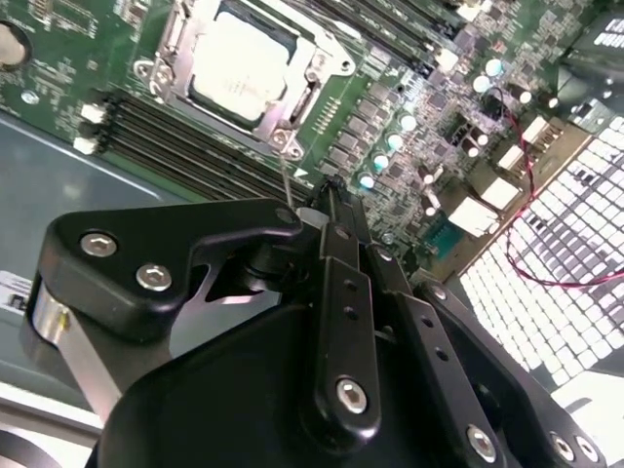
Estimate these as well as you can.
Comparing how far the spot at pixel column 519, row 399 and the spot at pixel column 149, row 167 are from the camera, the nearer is the spot at pixel column 519, row 399.
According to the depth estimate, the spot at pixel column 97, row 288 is 6.8 cm from the camera.
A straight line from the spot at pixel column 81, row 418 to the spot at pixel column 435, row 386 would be 11.2 cm long.
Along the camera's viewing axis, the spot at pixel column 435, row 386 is 7.5 cm out.
